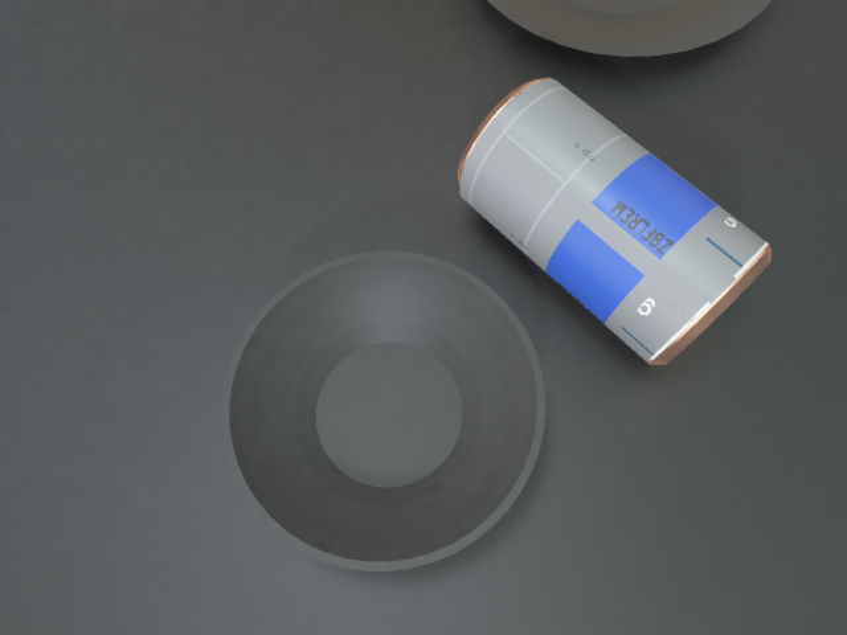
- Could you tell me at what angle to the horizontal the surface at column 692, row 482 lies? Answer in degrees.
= 0
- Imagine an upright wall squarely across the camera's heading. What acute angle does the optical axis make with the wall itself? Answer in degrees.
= 20
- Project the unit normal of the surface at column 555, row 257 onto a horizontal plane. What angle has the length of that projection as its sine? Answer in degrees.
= 77
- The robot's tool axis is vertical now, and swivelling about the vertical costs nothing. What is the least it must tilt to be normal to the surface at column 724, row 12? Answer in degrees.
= 13
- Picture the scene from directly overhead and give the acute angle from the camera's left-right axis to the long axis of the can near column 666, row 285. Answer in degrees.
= 47
